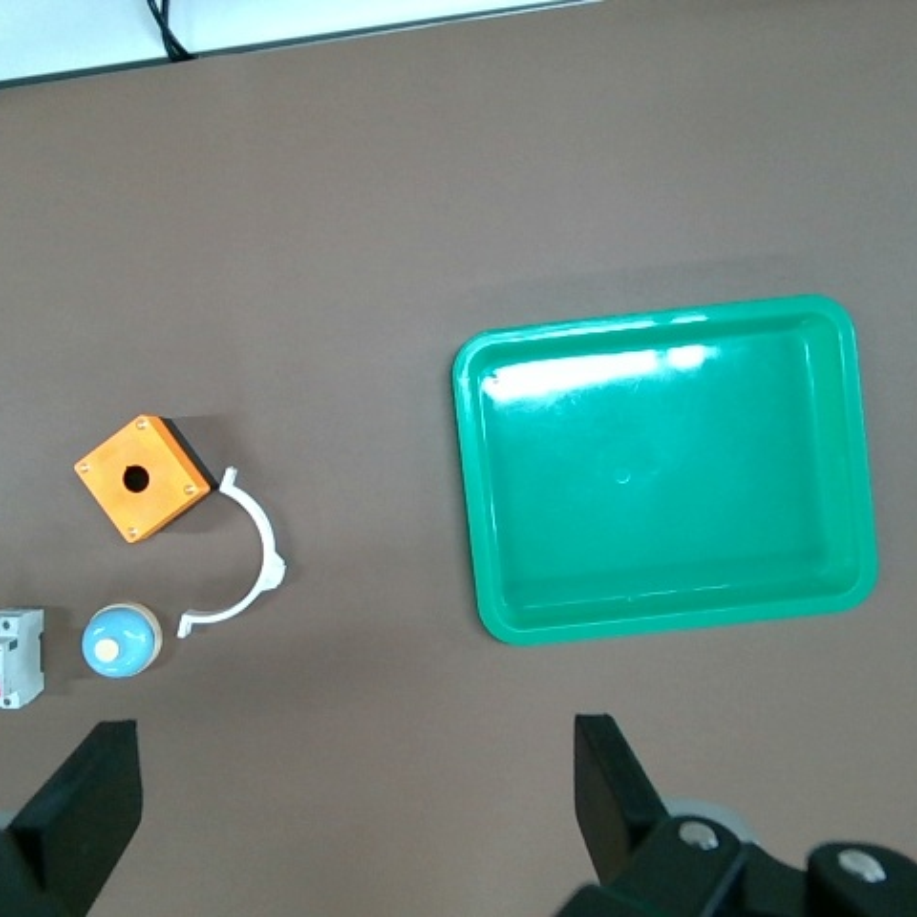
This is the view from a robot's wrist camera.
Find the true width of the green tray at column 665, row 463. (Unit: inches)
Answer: 13.1 inches
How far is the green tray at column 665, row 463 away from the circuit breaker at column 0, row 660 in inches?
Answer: 22.6 inches
